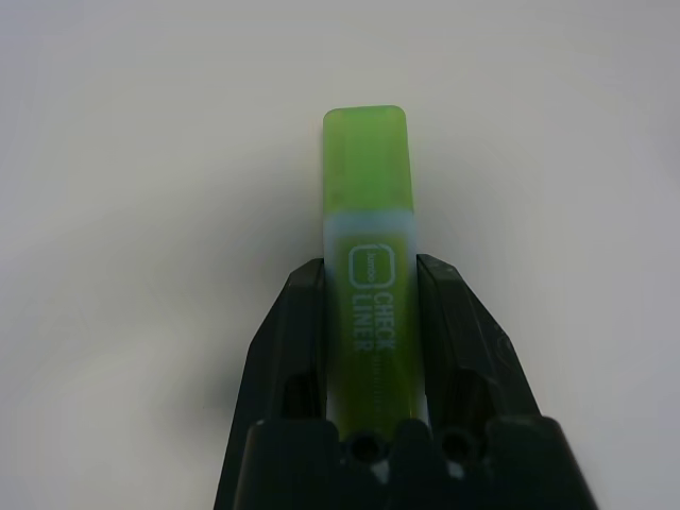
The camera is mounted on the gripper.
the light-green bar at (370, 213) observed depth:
110 mm
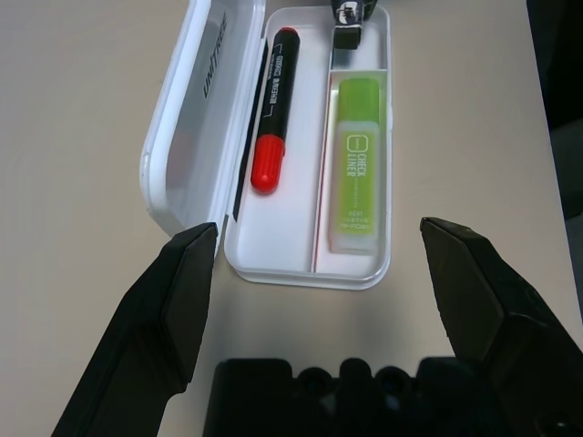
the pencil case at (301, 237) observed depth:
198 mm
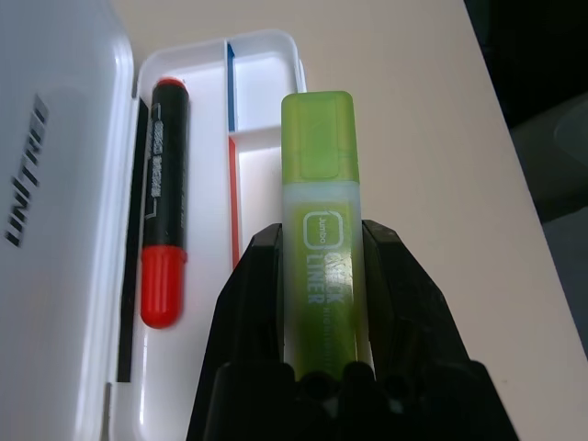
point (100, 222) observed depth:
154 mm
